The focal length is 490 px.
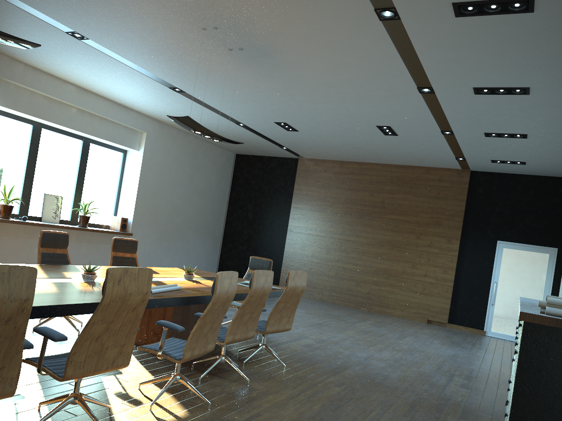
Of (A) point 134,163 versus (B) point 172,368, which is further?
(A) point 134,163

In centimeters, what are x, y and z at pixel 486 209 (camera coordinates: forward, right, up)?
(1117, 472, 55)

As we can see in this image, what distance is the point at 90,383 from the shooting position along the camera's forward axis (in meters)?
4.09

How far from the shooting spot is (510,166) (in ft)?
33.8

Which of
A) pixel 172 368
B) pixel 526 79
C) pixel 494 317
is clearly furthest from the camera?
pixel 494 317

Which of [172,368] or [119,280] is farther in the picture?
[172,368]

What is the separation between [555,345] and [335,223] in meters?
9.76

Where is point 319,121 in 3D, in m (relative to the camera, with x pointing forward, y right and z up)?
(9.07, 0.71, 2.07)

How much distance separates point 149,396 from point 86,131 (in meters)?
7.19

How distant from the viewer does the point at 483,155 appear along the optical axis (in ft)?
31.9

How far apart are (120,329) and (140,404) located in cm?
90

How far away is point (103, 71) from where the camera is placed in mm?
7972

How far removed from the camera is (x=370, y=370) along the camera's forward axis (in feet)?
19.8

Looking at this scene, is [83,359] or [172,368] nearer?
[83,359]

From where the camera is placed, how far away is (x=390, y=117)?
26.4 feet

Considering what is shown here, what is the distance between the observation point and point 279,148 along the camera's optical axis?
486 inches

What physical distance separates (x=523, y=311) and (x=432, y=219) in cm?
877

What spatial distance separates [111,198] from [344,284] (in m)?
6.03

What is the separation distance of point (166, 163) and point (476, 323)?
26.7 feet

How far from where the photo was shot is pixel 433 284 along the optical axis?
1146 cm

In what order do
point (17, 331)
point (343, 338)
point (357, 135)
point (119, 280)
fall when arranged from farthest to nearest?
1. point (357, 135)
2. point (343, 338)
3. point (119, 280)
4. point (17, 331)

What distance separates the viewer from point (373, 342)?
26.2 feet

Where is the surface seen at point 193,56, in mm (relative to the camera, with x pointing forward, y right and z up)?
(6587, -1186, 2397)
